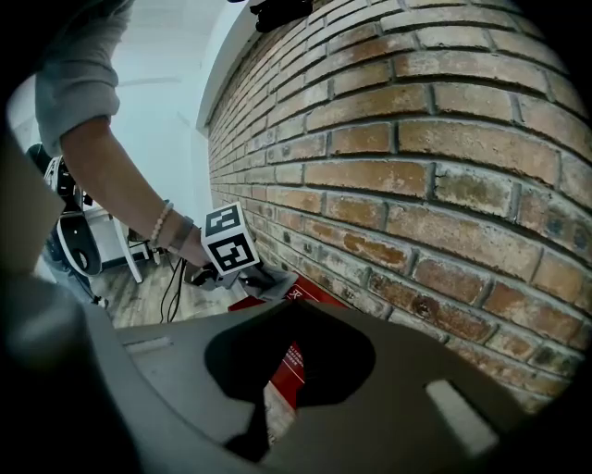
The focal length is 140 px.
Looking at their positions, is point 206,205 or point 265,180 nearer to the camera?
point 265,180

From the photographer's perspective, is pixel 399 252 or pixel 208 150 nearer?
pixel 399 252

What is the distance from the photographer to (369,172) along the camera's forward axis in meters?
0.196

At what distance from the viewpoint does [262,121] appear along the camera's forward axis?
0.389 metres

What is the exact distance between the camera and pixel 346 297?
0.284m

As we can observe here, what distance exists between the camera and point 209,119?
1.084 metres

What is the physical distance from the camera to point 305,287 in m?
0.314

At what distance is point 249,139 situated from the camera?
0.481 m

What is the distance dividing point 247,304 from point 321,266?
191 millimetres

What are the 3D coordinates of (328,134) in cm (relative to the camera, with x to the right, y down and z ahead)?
(6.1, -18.8, 23.2)

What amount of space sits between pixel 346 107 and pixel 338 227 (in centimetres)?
22.2

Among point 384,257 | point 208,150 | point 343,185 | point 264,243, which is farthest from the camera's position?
point 208,150

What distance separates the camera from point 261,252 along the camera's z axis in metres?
0.587

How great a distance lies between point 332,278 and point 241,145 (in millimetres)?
641

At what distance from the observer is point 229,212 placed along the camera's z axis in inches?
7.76

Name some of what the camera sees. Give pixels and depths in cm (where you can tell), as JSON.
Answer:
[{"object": "box", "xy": [290, 362]}, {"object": "cloth", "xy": [277, 289], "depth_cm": 31.4}]

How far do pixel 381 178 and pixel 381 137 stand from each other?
0.206ft

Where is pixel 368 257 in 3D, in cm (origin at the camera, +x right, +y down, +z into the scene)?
(12.7, 4.3, 22.9)
